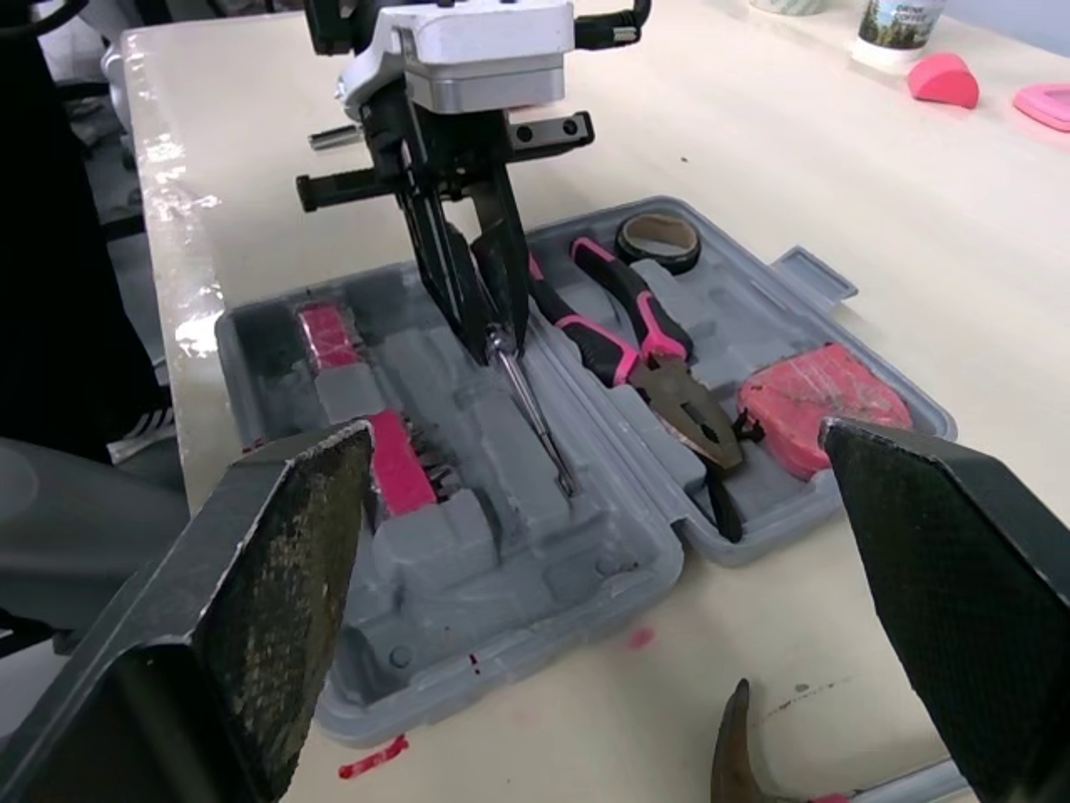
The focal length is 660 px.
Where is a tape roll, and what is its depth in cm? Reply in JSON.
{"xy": [661, 240], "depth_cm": 34.7}
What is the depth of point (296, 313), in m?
0.289
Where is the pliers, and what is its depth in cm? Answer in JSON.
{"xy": [644, 343], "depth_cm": 28.1}
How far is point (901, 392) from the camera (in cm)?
25.8
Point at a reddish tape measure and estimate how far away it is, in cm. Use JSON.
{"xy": [820, 404], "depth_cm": 25.3}
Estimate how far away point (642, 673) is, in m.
0.198
